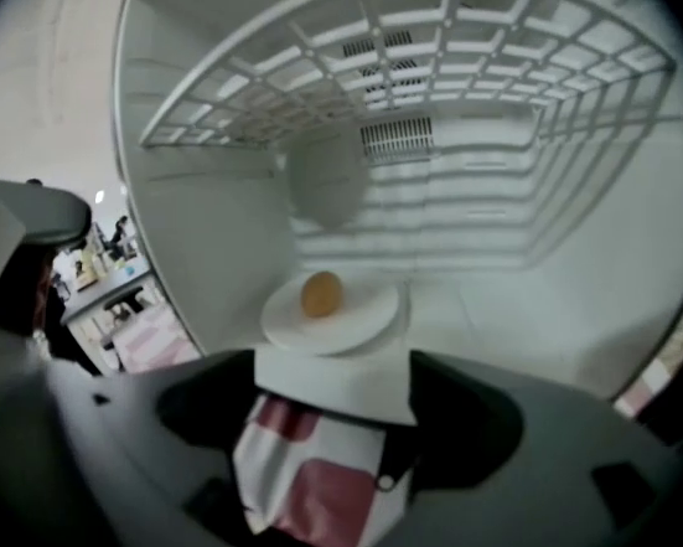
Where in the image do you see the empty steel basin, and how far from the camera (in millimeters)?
I don't see any empty steel basin in this image.

